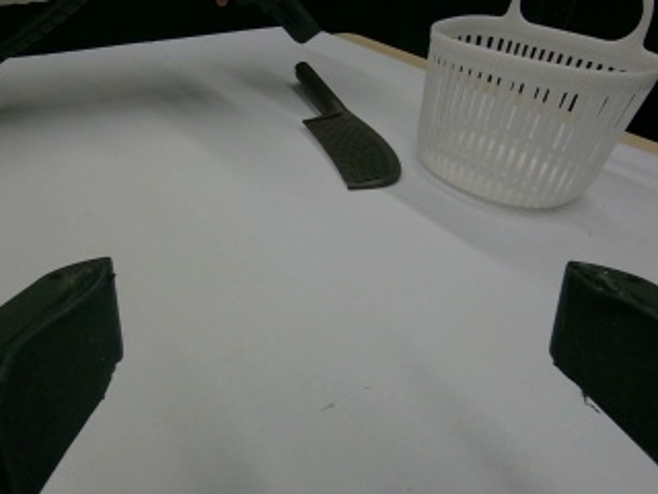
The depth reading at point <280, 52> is 55 centimeters.
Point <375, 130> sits 38 centimeters from the camera.
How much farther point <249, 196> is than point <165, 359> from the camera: 11 centimeters.
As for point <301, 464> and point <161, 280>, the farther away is point <161, 280>.
